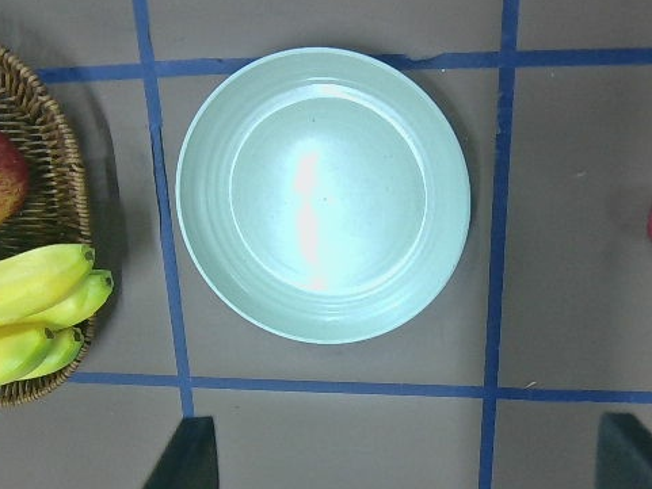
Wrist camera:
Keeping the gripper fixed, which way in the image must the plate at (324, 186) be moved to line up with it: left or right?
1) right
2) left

1

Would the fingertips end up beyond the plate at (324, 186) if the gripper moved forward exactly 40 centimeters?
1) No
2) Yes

2

